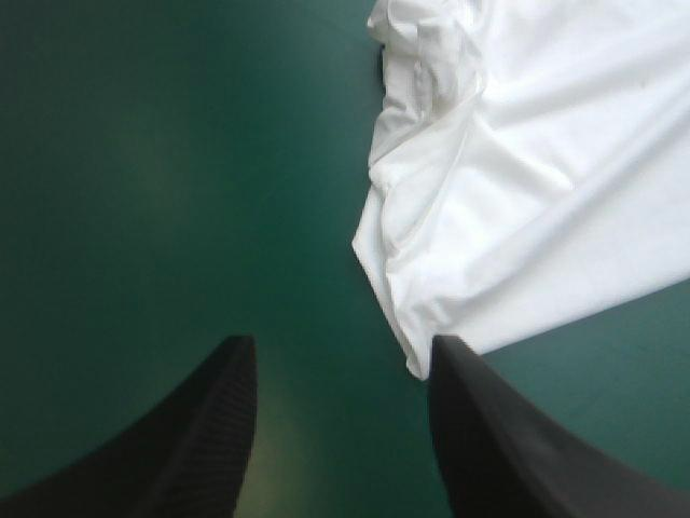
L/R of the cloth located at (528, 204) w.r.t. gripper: Right
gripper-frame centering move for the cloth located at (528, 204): Right: 13 centimeters; down: 4 centimeters
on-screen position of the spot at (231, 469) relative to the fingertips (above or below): Below
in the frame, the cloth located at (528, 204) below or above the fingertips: Above
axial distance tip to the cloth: 24 centimeters
